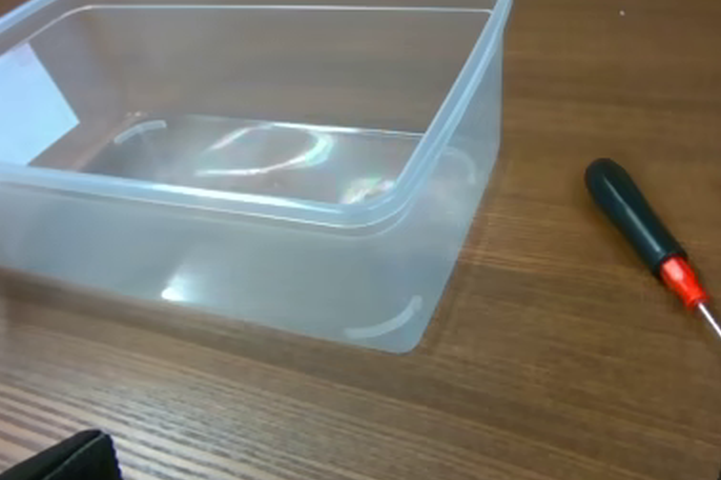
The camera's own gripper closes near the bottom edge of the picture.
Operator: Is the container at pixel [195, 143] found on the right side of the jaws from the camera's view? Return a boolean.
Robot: False
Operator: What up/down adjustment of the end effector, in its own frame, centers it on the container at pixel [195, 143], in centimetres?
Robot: Down by 4.6cm
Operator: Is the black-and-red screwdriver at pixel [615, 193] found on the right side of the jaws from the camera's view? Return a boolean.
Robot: True
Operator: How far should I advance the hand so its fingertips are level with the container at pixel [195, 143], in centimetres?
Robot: Approximately 34.3cm
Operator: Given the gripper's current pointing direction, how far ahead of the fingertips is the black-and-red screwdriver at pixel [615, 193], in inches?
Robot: Approximately 8.6in
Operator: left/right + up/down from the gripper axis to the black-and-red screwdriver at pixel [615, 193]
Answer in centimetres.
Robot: Right by 9.5cm, then down by 3.6cm
